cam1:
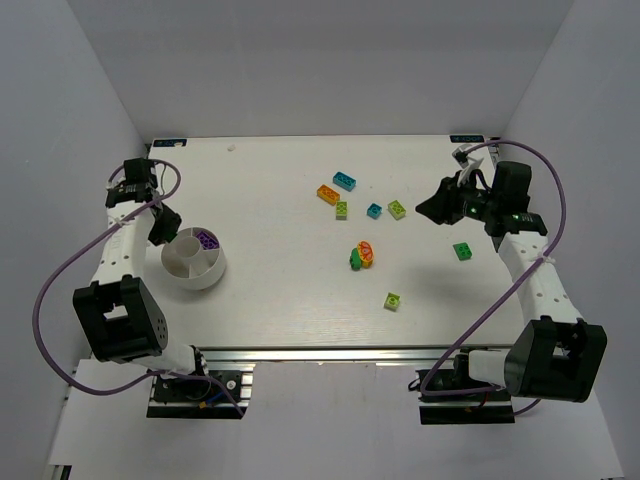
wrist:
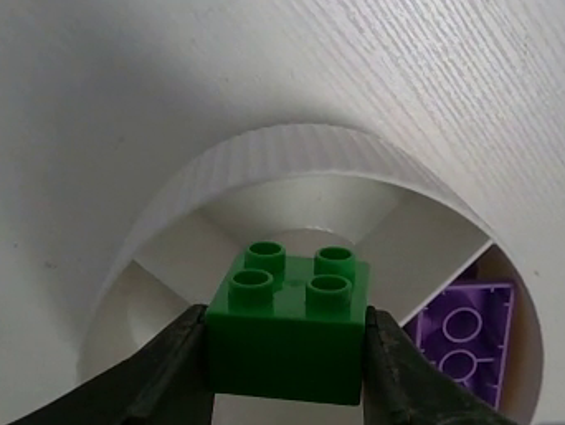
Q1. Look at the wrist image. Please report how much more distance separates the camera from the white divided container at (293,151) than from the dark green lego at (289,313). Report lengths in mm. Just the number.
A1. 72

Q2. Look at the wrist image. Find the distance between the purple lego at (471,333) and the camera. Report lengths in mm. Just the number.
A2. 211

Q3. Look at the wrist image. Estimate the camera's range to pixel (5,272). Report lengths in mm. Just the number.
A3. 283

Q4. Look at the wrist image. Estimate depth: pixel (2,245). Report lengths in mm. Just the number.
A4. 279

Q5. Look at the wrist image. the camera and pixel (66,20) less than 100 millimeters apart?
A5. No

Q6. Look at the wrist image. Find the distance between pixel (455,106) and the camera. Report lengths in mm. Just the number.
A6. 269

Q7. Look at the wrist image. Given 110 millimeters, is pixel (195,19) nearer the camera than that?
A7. No

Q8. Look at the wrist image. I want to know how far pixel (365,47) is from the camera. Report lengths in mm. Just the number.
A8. 260

